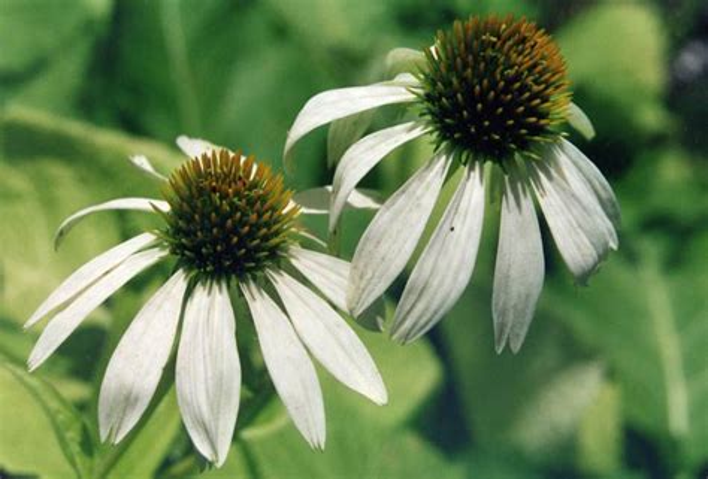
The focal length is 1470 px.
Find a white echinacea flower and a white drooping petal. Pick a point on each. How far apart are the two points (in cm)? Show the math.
White echinacea flower: pixel (197, 302), depth ≈ 29.6 cm
White drooping petal: pixel (209, 370), depth ≈ 28.7 cm
Gap across the image ≈ 1.3 cm
Depth gap = 29.6 - 28.7 = 0.9 cm
Total distance = √(gap across the image² + depth gap²) = √(1.3² + 0.9²) = 1.6 cm
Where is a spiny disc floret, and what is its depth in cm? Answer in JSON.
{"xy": [495, 87], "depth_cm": 31.2}
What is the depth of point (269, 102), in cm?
44.4
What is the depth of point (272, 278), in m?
0.304
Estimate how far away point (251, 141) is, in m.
0.436
